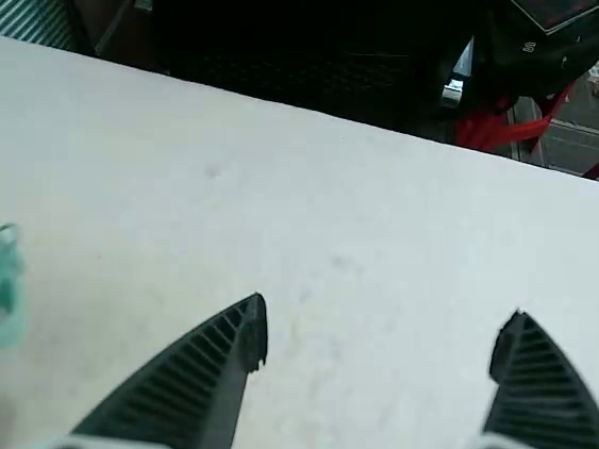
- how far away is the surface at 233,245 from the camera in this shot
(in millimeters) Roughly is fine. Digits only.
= 388
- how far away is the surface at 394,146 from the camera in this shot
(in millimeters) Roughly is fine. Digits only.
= 479
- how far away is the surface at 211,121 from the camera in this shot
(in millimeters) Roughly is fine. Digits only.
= 462
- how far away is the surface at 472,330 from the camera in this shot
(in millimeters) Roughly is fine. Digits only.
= 381
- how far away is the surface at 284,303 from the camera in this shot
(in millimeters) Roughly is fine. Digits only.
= 367
